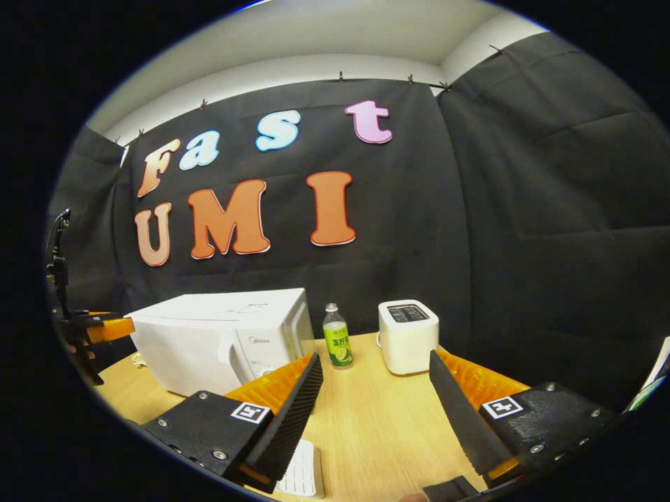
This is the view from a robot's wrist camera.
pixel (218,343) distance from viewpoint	32.2 cm
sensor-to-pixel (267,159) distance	84.8 cm
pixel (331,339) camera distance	52.3 cm
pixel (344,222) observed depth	87.3 cm
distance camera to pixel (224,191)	83.6 cm
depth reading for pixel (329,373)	50.3 cm
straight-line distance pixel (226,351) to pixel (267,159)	83.3 cm
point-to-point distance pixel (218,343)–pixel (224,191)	73.9 cm
